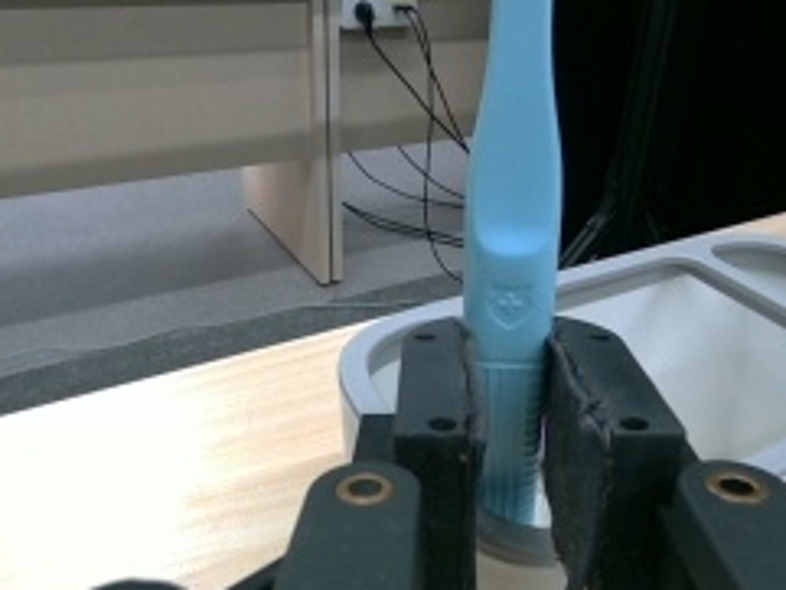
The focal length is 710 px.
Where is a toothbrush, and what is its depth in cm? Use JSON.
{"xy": [513, 161], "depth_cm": 9.2}
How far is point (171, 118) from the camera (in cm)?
128.9
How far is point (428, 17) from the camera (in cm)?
140.3
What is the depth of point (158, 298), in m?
1.619
